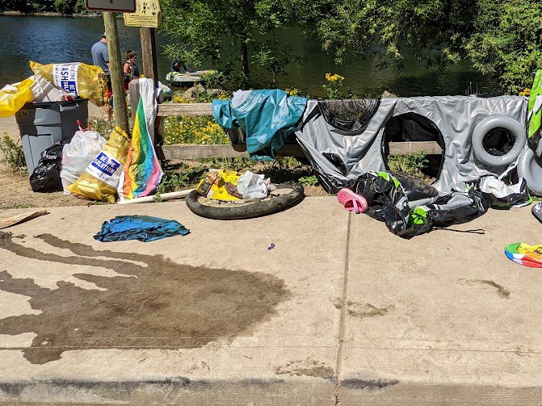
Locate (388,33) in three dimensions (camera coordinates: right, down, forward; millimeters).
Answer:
(2296, -3339, 9896)

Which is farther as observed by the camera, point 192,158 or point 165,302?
point 192,158

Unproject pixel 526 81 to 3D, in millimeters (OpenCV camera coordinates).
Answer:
(4196, -1981, 8012)

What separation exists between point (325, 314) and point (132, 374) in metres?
1.15

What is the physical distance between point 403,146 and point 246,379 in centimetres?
338

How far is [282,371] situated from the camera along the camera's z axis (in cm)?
294

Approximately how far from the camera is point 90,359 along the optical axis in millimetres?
3237

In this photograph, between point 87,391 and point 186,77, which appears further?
point 186,77

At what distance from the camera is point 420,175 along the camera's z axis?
5.96 m

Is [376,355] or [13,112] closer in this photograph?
[376,355]

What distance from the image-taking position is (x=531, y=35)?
326 inches

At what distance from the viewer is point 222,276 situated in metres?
4.09

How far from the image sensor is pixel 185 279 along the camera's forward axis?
160 inches

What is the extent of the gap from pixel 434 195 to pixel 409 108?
1.03 metres

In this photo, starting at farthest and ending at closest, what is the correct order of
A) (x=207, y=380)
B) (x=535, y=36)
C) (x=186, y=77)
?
(x=186, y=77)
(x=535, y=36)
(x=207, y=380)

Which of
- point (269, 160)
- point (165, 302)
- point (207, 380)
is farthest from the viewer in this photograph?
point (269, 160)

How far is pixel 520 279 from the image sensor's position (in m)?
3.67

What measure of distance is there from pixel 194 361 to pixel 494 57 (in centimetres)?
834

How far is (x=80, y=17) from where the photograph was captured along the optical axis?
67136 millimetres

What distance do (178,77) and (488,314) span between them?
1309 centimetres

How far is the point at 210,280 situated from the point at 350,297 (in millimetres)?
1047

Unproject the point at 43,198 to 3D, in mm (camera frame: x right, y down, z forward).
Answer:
(-2458, -79, 6339)

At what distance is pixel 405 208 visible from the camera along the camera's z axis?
4672 mm
